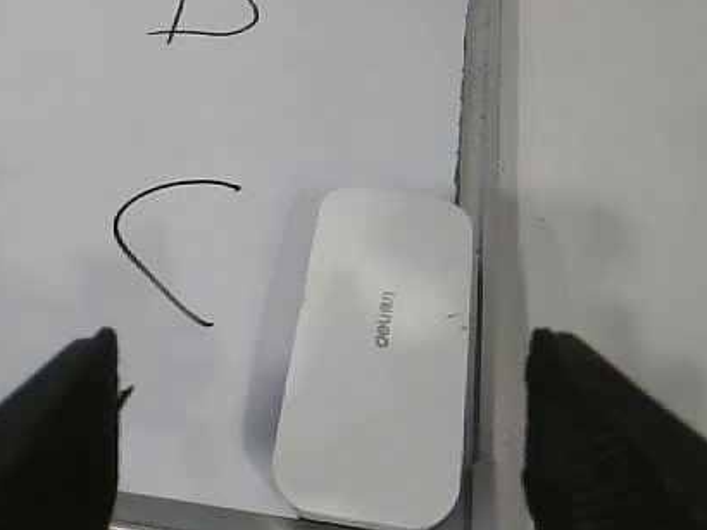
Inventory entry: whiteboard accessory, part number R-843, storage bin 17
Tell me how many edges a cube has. 12 edges
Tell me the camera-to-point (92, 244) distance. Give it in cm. 34.6 centimetres
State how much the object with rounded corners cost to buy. I can't tell its price from the photo.
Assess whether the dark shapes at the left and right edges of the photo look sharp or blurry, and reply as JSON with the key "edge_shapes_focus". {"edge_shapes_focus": "blurry"}
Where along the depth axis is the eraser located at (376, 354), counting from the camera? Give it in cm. 29.2 centimetres
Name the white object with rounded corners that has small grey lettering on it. A whiteboard eraser
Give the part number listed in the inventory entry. R-843
